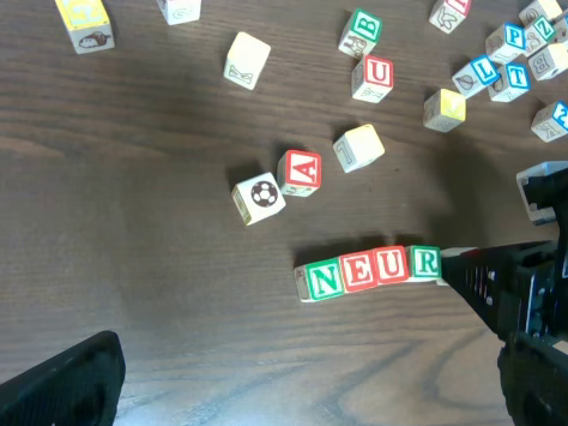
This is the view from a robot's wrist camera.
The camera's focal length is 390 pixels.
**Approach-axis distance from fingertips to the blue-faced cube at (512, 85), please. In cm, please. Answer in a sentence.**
It's 37.5 centimetres.

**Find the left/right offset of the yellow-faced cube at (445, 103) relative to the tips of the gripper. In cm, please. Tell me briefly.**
Probably 13.6 centimetres right.

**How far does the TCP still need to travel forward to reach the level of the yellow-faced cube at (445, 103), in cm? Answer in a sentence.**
The yellow-faced cube at (445, 103) is 32.6 centimetres ahead.

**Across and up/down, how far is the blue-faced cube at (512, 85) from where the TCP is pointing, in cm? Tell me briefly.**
About 22.4 centimetres right and 1.5 centimetres up.

